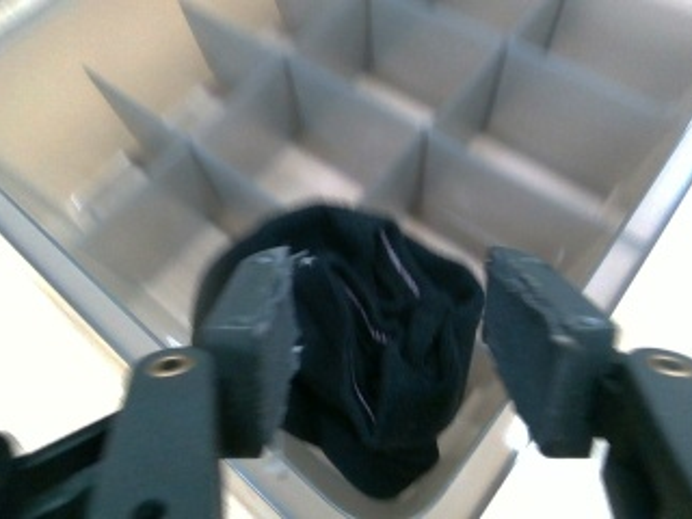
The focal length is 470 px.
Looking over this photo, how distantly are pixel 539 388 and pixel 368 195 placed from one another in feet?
0.362

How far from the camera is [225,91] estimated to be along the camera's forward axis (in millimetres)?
268

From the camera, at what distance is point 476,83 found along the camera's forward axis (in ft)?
0.636

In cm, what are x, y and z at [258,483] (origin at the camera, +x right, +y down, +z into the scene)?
(-2.0, 5.0, 10.6)

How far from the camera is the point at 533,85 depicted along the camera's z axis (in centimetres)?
20.1

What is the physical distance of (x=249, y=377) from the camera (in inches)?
2.80

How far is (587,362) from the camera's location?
2.65 inches

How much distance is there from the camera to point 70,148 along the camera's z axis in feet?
0.745

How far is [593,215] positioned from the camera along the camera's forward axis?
0.158 metres

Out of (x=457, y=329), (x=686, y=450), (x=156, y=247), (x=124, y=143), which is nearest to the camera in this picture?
(x=686, y=450)

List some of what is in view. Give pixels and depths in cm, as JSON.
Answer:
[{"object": "dark cloth", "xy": [377, 347], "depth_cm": 12.1}]

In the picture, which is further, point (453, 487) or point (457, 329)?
point (457, 329)

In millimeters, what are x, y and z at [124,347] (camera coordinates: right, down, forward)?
(-57, 23, 122)

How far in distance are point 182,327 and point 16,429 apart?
7.8cm

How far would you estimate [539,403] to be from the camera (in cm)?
7.3

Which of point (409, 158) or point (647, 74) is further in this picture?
point (647, 74)

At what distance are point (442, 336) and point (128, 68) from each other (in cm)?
20.3

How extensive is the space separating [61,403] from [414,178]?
175 millimetres
